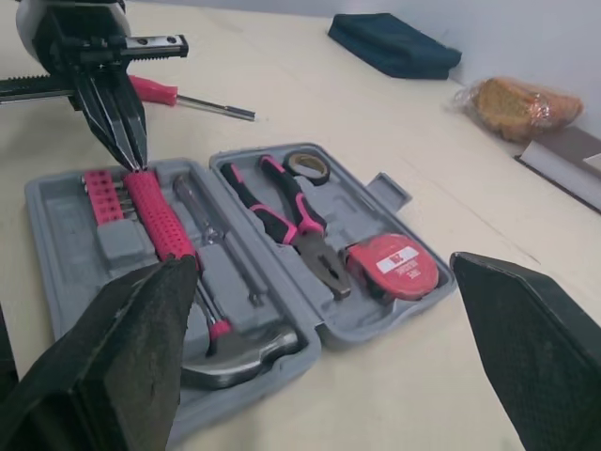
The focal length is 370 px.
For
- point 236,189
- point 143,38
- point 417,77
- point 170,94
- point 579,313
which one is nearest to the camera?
point 579,313

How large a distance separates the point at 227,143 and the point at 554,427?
0.350 m

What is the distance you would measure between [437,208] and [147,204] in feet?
0.916

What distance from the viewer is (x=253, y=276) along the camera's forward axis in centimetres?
23.6

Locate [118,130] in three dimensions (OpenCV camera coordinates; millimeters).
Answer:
(-117, -60, 232)

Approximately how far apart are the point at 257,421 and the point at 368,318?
0.095 metres

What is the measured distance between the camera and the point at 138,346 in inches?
2.46

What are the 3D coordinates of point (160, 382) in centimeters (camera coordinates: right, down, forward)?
(-2.8, 3.1, 7.1)

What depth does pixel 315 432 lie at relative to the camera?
190 mm

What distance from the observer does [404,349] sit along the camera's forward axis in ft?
0.794

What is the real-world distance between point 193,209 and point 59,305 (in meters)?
0.110

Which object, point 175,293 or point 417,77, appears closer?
point 175,293

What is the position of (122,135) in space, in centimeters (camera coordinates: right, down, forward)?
(-11.5, -5.7, 23.4)

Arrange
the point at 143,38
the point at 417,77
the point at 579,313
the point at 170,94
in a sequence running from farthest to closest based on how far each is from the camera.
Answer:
the point at 417,77 → the point at 170,94 → the point at 143,38 → the point at 579,313

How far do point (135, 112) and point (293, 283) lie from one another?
0.153 m

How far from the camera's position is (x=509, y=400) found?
0.075 metres

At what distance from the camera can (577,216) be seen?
0.459m

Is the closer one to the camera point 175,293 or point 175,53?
point 175,293

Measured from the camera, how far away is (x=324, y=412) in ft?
0.653

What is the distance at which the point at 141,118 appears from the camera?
246 mm

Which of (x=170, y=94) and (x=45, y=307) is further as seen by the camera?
(x=170, y=94)

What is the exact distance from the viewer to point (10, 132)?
0.298 meters

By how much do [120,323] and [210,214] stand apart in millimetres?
216
